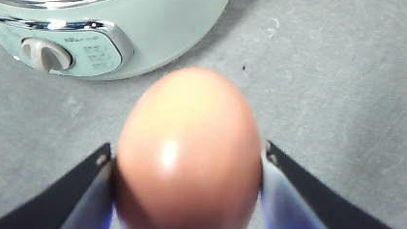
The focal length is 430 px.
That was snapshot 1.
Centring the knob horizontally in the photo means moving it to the right.
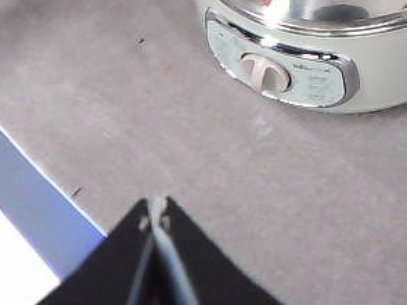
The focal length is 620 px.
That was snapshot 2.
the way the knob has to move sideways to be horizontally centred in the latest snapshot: left.
